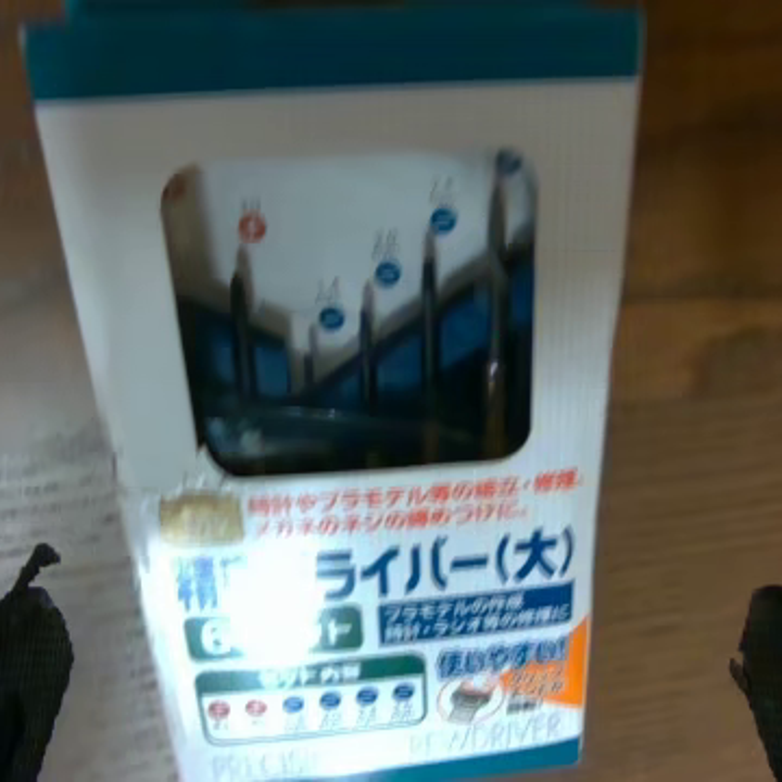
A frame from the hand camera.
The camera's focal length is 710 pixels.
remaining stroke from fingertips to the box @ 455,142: 22 mm
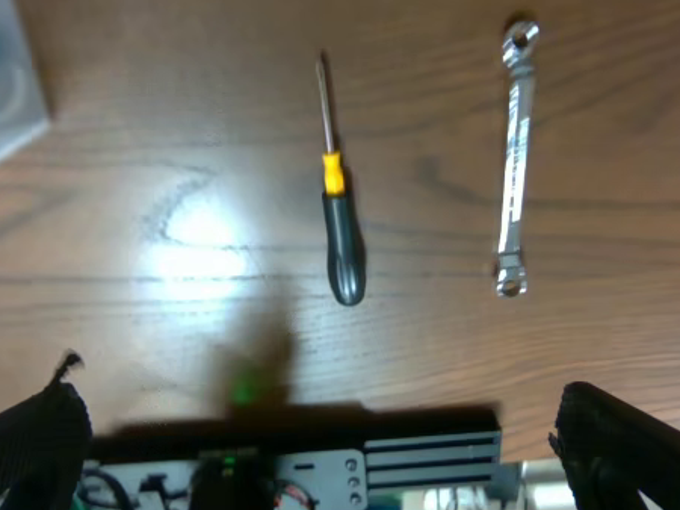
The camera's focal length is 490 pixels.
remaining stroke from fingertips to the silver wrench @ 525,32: 207 mm
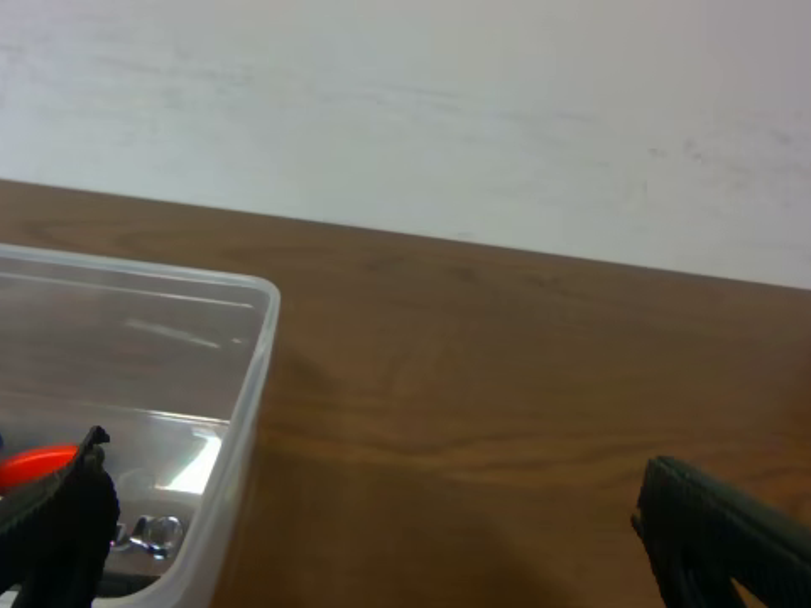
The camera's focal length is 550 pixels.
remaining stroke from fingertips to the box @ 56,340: 200 mm
